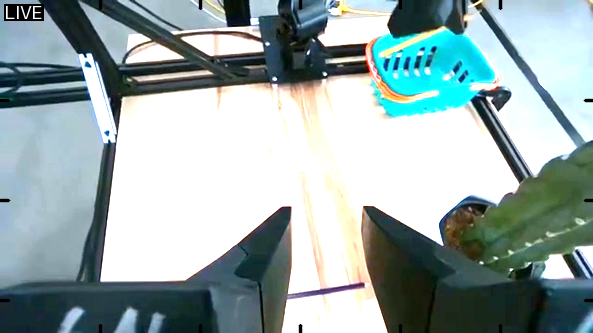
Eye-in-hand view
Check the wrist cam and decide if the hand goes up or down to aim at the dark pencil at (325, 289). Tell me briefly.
Should be down.
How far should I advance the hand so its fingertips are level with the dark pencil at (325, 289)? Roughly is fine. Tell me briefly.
Looks like 26 centimeters.
